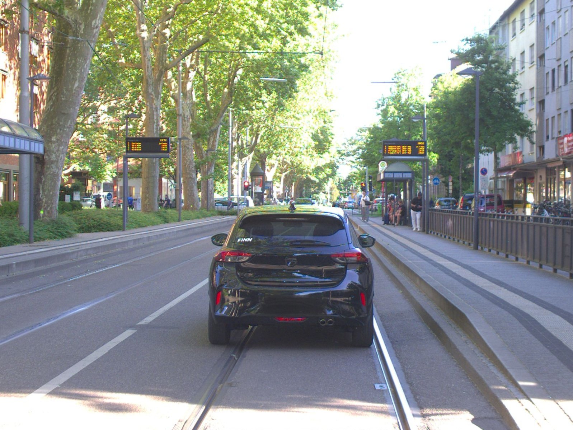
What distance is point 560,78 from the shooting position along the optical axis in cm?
7289

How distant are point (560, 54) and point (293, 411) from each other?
2644 inches

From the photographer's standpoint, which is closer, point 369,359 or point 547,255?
point 369,359

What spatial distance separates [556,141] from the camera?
7443 centimetres

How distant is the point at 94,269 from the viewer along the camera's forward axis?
2569 centimetres

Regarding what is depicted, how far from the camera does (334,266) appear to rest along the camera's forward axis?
11873 mm

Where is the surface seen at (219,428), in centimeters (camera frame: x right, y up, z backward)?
(-45, -141, -822)

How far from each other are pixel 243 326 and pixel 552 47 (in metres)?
66.9

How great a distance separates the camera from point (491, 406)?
29.5 feet

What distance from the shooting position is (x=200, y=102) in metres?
79.4

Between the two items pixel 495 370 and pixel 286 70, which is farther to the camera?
pixel 286 70

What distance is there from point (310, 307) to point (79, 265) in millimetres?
14923

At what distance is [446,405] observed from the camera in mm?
9067

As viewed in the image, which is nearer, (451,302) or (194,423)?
(194,423)

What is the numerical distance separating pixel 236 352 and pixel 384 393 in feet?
8.88

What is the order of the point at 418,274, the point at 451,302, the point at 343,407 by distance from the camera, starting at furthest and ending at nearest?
the point at 418,274
the point at 451,302
the point at 343,407

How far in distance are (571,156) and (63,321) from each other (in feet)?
159

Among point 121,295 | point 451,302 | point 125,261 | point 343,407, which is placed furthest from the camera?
point 125,261

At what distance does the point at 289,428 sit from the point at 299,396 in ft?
4.26

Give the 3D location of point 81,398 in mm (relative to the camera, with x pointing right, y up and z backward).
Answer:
(-1521, -1352, -9130)

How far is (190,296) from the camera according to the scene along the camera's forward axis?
18.6m

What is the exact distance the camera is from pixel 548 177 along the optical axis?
7722cm

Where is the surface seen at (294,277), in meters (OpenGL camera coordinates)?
(0.07, -0.59, -11.66)
